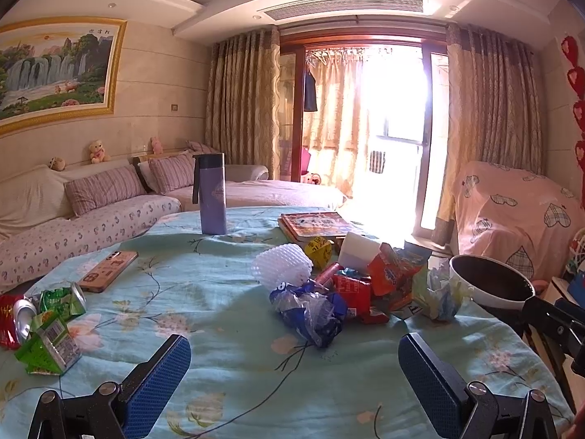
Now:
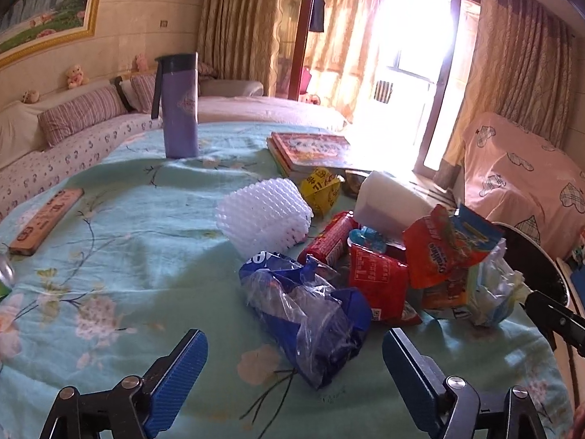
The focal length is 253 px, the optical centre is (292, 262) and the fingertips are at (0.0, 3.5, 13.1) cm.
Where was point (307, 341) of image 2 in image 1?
[310, 320]
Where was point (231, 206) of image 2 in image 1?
[259, 260]
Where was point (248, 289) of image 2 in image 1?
[276, 303]
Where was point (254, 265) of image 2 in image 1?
[279, 290]
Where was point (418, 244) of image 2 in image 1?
[377, 270]
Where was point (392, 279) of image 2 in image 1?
[360, 290]
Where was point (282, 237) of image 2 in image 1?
[295, 279]
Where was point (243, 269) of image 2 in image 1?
[272, 294]
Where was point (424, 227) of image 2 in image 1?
[379, 259]
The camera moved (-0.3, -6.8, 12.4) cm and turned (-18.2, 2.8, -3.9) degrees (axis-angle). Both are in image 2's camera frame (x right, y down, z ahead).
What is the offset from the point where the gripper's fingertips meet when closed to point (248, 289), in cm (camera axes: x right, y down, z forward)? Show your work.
Same point in image 1: (276, 303)
Lens distortion: small
Corrected for the turn = (276, 303) rotated by (18.2, -2.8, 3.9) degrees = (263, 220)
Disparity in y = 220 - 289 = -69 px
Pixels from centre = 220 - 262 = -42 px
Depth = (focal length × move down - pixels from centre × move ahead) / disparity = (253 × (-6.8) - (-42) × 12.4) / (-69) = (-1720.4 - (-520.8)) / (-69) = -1199.6 / (-69) = 17.4 cm
Right of the camera = (x - centre x) × depth / focal length = (248 - 292) × 17.4 / 253 = -3.0 cm
Down from the camera = (y - centre y) × depth / focal length = (289 - 262) × 17.4 / 253 = 1.9 cm
Offset = (right, down, depth) - fingertips = (-3.0, 1.9, 17.4) - (0.0, 3.5, 13.1) = (-3.0, -1.6, 4.3) cm
If I closed now, would that point be between the fingertips? no
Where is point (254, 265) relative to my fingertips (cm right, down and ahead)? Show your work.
Same point in image 1: (279, 290)
Lens distortion: small
Corrected for the turn = (279, 290) rotated by (18.2, -2.8, 3.9) degrees = (267, 207)
Disparity in y = 207 - 265 = -58 px
Pixels from centre = 207 - 262 = -55 px
Depth = (focal length × move down - pixels from centre × move ahead) / disparity = (253 × (-6.8) - (-55) × 12.4) / (-58) = (-1720.4 - (-682)) / (-58) = -1038.4 / (-58) = 17.9 cm
Right of the camera = (x - centre x) × depth / focal length = (254 - 292) × 17.9 / 253 = -2.7 cm
Down from the camera = (y - centre y) × depth / focal length = (265 - 262) × 17.9 / 253 = 0.2 cm
Offset = (right, down, depth) - fingertips = (-2.7, 0.2, 17.9) - (0.0, 3.5, 13.1) = (-2.7, -3.3, 4.8) cm
If I closed now, would that point be between the fingertips? no
